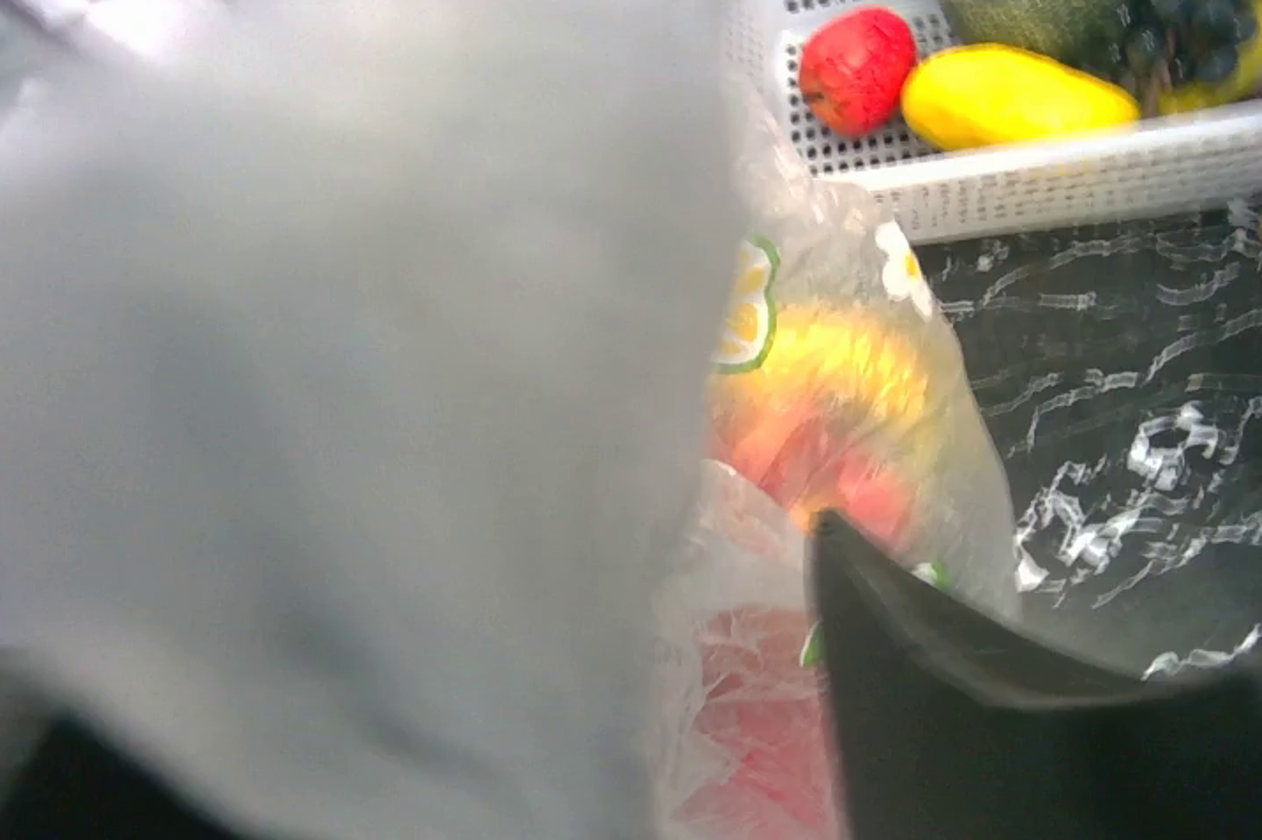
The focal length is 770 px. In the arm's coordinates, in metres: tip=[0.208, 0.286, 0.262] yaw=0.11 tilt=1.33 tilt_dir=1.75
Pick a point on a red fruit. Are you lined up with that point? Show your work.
Red fruit: at (860, 50)
Where the gripper would land if it went straight down: (818, 680)
Error right in the picture ≈ 0.056 m
Error up in the picture ≈ 0.329 m
Picture right, in the arm's axes = (cos(yaw), sin(yaw)) = (cos(0.11), sin(0.11)) = (0.994, 0.110)
Picture up, in the arm's axes = (-sin(yaw), cos(yaw)) = (-0.110, 0.994)
Move = error right · picture right + error up · picture up = 0.056 · (0.994, 0.110) + 0.329 · (-0.110, 0.994) = (0.019, 0.333) m
Goal = tip + move = (0.208, 0.286) + (0.019, 0.333) = (0.227, 0.619) m
Length of the move = √(0.019² + 0.333²) = 0.334 m
Lined up (within 0.02 m)? 0.334 ≥ 0.02, so no
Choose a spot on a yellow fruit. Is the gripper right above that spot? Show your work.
Yellow fruit: at (991, 94)
Where the gripper would land if it went straight down: (818, 680)
Error right in the picture ≈ 0.118 m
Error up in the picture ≈ 0.280 m
Picture right, in the arm's axes = (cos(yaw), sin(yaw)) = (cos(0.11), sin(0.11)) = (0.994, 0.110)
Picture up, in the arm's axes = (-sin(yaw), cos(yaw)) = (-0.110, 0.994)
Move = error right · picture right + error up · picture up = 0.118 · (0.994, 0.110) + 0.280 · (-0.110, 0.994) = (0.086, 0.291) m
Goal = tip + move = (0.208, 0.286) + (0.086, 0.291) = (0.294, 0.577) m
Length of the move = √(0.086² + 0.291²) = 0.303 m
Lined up (within 0.02 m)? 0.303 ≥ 0.02, so no
